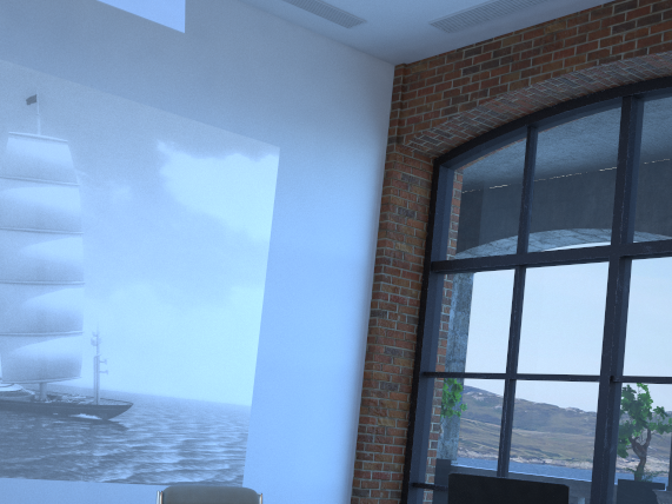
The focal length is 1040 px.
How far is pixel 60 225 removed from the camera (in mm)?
6378

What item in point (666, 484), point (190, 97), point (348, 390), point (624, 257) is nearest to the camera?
point (666, 484)

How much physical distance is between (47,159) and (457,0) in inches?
107

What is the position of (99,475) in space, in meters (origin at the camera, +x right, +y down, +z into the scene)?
(-1.43, 1.36, 6.39)

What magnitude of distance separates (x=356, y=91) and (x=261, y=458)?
2.77m

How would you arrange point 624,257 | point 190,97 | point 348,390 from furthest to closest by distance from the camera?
point 348,390
point 190,97
point 624,257

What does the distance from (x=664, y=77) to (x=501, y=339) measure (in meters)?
2.08

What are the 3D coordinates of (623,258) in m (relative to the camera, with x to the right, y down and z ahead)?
(1.83, 0.04, 6.57)

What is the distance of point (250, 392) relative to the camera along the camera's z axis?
7081 millimetres

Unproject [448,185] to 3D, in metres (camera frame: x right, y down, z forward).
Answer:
(0.87, -0.51, 8.07)

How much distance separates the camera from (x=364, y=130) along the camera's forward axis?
786cm

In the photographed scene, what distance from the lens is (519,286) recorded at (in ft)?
23.8

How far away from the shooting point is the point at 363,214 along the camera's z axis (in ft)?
25.6

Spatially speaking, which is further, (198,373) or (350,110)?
(350,110)

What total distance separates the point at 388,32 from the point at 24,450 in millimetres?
3704

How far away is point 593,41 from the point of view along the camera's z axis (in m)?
6.56

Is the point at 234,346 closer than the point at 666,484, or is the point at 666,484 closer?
the point at 666,484

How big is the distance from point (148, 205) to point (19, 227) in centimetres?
84

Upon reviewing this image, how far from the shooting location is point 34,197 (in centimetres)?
630

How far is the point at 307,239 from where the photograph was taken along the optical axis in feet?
24.5

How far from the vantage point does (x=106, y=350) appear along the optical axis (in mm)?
6484

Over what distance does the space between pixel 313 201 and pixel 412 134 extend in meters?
0.93

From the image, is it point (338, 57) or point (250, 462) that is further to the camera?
point (338, 57)
